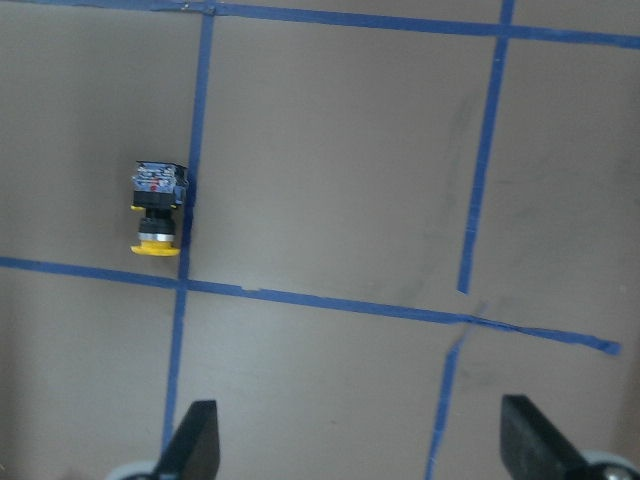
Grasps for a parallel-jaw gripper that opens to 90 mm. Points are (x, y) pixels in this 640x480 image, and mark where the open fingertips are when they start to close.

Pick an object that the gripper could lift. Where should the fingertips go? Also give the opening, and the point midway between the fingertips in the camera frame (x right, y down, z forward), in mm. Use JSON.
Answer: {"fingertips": [[129, 200], [196, 219]], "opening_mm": 62, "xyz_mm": [-137, -28, 402]}

